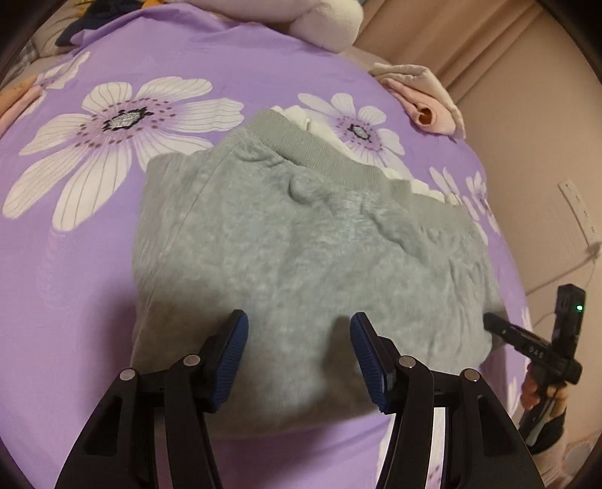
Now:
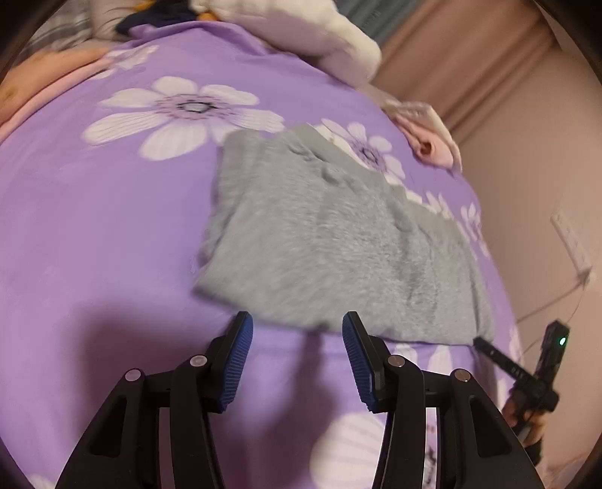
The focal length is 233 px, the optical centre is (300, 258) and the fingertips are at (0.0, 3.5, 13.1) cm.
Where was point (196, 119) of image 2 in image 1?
[121, 141]
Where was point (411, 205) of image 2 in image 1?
[417, 202]
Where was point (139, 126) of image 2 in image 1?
[55, 175]
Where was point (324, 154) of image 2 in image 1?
[294, 154]
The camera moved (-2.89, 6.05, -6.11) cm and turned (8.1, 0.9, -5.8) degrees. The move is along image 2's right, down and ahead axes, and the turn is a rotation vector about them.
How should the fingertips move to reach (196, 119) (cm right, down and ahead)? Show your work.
Match in image 1: (121, 141)
Lens distortion: too large to triangulate
Depth ≈ 21.0 cm
Right of the camera ≈ -11.8 cm
Down from the camera ≈ -15.7 cm
Offset = (right, down, depth) - fingertips = (-11.8, -15.7, 21.0) - (0.0, 3.5, 13.1) = (-11.8, -19.2, 7.9) cm
Would closing now pinch that exact spot? no
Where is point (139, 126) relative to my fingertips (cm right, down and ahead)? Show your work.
Match in image 1: (55, 175)
Lens distortion: too large to triangulate
Depth ≈ 16.2 cm
Right of the camera ≈ -16.0 cm
Down from the camera ≈ -13.1 cm
Offset = (right, down, depth) - fingertips = (-16.0, -13.1, 16.2) - (0.0, 3.5, 13.1) = (-16.0, -16.6, 3.1) cm
Would closing now pinch that exact spot? no
